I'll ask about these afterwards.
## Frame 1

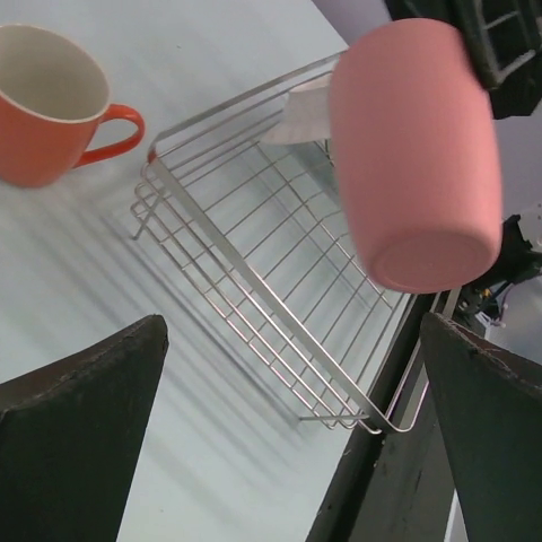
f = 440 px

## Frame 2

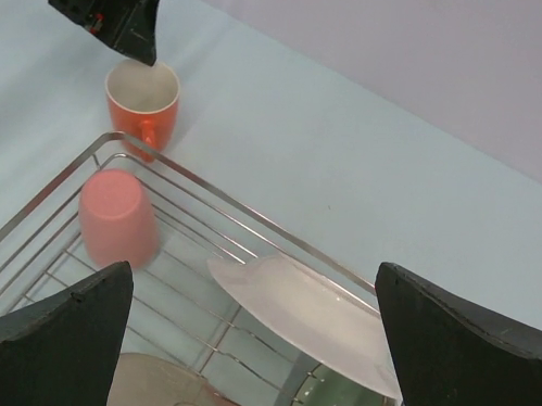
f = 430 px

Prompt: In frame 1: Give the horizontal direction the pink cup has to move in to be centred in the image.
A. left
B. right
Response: A.

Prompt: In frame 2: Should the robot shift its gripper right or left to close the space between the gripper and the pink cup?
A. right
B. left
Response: B.

